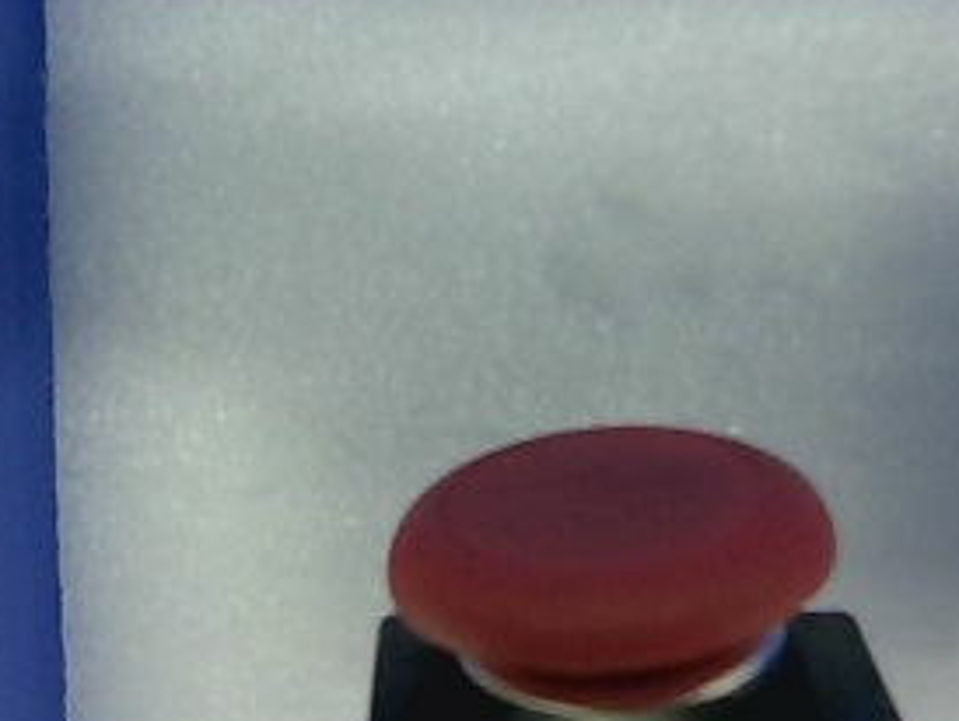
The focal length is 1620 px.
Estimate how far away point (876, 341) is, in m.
0.229
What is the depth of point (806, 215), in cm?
22.7
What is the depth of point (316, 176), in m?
0.228
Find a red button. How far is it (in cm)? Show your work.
Location: (607, 565)
Endpoints: (390, 568), (827, 568)
Size in the image = 827 - 390 = 437 px
True size ~ 3.7 cm
Depth = focal length * true size / size in the image = 1620 * 3.7 / 437 = 13.7 cm
